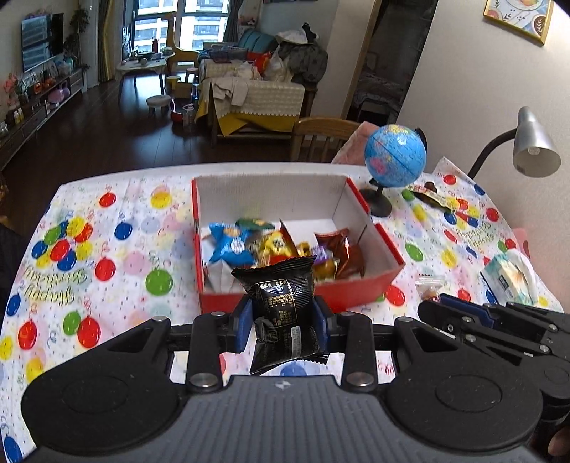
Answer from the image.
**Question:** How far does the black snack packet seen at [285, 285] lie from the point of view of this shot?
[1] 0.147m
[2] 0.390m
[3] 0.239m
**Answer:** [1]

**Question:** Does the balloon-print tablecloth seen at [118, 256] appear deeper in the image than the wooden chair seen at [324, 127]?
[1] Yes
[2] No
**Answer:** [2]

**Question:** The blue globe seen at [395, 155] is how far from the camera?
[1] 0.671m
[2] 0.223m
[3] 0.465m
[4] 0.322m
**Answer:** [3]

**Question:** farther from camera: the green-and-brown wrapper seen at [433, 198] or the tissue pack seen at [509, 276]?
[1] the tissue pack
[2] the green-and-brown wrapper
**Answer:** [2]

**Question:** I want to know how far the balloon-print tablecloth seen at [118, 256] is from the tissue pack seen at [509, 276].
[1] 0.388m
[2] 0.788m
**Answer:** [2]

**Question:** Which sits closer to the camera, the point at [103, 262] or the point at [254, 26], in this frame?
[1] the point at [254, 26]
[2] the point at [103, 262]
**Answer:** [2]

